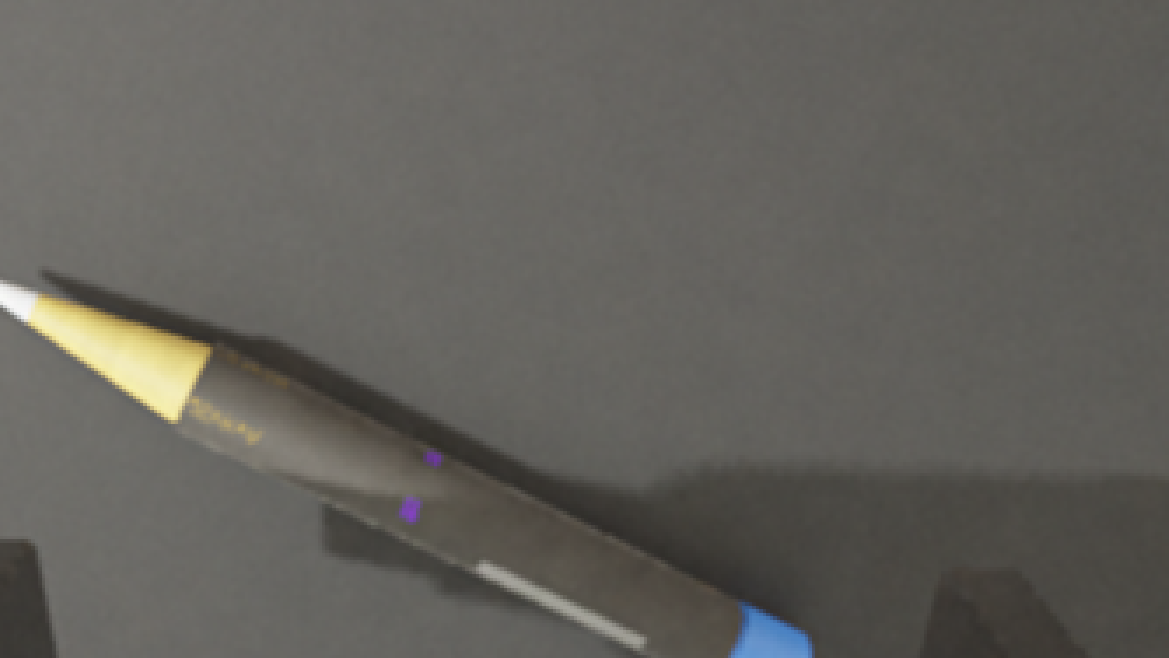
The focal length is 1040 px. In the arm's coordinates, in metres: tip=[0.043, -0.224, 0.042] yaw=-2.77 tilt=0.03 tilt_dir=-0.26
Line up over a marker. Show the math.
Marker: pixel (435, 502)
Going straight down, the gripper lands at: (493, 509)
Offset right in the picture ≈ -0.008 m
Offset up in the picture ≈ 0.001 m
Picture right, in the arm's axes = (cos(yaw), sin(yaw)) = (cos(-2.77), sin(-2.77)) = (-0.932, -0.363)
Picture up, in the arm's axes = (-sin(yaw), cos(yaw)) = (0.363, -0.932)
Move = offset right × picture right + offset up × picture up = -0.008 × (-0.932, -0.363) + 0.001 × (0.363, -0.932) = (0.008, 0.002) m
Target = tip + move = (0.043, -0.224) + (0.008, 0.002) = (0.051, -0.222) m
Distance to move = √(0.008² + 0.002²) = 0.008 m
Lined up before the move (within 0.02 m)? 0.008 < 0.02, so yes
